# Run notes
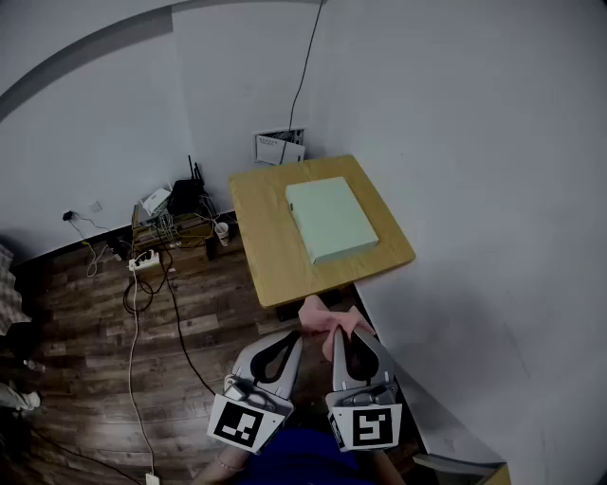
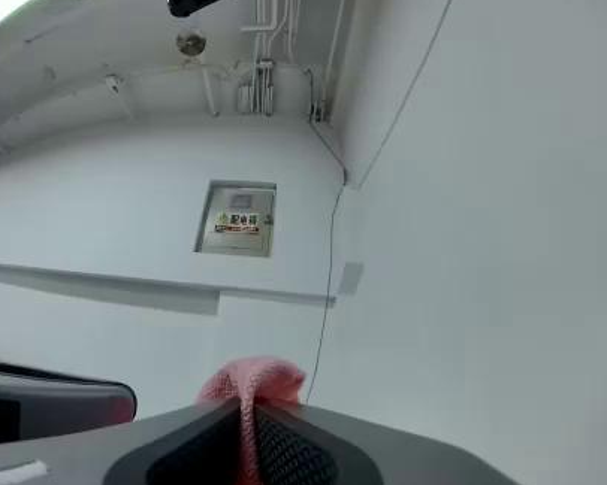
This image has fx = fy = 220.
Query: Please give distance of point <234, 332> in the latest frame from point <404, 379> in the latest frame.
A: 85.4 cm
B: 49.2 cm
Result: A: 85.4 cm
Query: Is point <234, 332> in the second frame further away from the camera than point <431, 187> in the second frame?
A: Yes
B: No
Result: A: Yes
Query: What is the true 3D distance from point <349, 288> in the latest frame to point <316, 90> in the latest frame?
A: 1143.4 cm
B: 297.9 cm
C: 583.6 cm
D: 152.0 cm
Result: D: 152.0 cm
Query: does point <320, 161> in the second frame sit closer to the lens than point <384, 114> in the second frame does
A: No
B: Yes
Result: A: No
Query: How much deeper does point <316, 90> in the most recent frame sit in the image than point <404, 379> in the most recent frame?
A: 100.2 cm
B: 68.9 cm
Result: A: 100.2 cm
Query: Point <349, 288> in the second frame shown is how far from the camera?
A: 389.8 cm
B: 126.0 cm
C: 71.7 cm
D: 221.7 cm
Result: B: 126.0 cm
